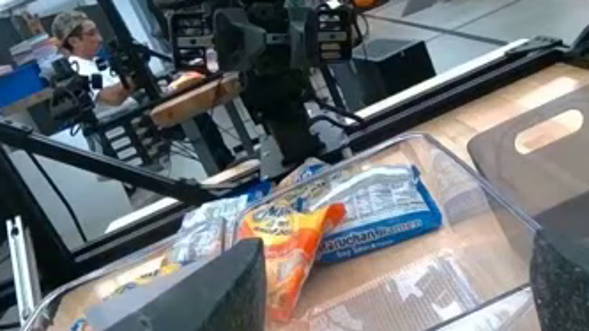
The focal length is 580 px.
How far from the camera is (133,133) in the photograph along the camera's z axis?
7.435 feet

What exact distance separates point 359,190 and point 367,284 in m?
0.121

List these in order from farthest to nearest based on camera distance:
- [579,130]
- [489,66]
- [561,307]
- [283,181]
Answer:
1. [489,66]
2. [283,181]
3. [579,130]
4. [561,307]

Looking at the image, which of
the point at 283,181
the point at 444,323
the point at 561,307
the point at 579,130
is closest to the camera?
the point at 561,307

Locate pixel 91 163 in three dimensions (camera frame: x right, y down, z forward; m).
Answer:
(-0.260, -0.002, 0.765)

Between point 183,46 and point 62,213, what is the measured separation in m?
0.444

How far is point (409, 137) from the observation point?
2.361 ft

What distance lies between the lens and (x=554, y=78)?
0.701 meters

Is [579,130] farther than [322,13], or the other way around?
[322,13]

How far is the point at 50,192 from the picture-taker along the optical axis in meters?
0.886

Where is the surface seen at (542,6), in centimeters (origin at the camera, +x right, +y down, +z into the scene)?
(189.4, -121.9, 425.5)

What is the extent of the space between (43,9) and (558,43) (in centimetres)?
417.1

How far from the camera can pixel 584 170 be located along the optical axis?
451 mm

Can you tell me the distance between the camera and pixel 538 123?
0.442 meters

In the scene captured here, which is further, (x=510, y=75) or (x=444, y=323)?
(x=510, y=75)

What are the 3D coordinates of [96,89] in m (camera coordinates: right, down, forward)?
(-0.962, -0.372, 2.904)

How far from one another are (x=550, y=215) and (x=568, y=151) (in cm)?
5.5

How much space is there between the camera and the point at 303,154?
754mm

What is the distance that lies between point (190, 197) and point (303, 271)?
0.343 meters

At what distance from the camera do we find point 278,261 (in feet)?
1.615

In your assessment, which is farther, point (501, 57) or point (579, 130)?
point (501, 57)

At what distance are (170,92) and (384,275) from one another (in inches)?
76.20

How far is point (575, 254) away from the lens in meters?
0.091
